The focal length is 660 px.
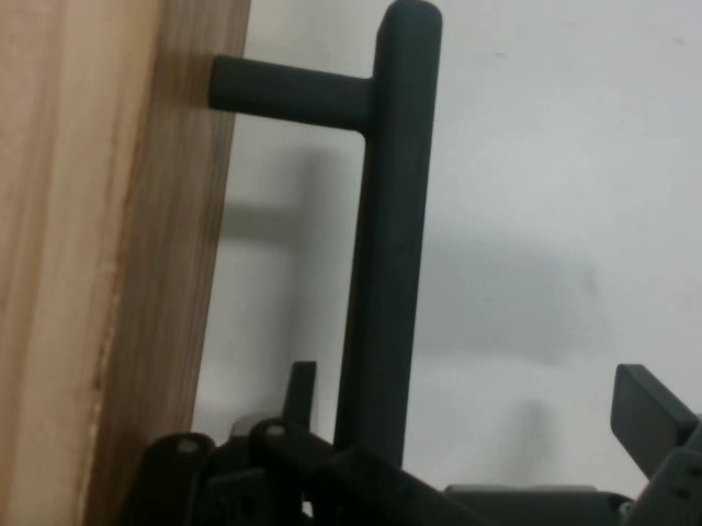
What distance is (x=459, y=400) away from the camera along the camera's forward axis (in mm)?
230

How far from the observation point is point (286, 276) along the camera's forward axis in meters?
0.232

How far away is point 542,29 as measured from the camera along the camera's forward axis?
247mm

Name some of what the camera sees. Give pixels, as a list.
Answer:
- handle [385, 240]

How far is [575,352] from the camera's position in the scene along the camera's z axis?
0.236 meters

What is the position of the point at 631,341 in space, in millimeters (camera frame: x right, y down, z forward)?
(100, 29, 241)

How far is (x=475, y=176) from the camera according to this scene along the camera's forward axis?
0.784ft

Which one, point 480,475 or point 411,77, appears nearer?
point 411,77

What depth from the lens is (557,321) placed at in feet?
0.775

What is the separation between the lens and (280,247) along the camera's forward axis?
0.763 ft

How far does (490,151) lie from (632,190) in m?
0.054

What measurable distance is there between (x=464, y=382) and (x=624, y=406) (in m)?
0.072

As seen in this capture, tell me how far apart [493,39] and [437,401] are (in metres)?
0.133

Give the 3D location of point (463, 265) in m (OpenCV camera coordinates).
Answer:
(0.040, 0.001, 0.235)

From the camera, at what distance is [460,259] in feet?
0.771

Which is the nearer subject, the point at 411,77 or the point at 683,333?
the point at 411,77

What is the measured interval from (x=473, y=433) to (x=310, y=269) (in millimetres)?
80
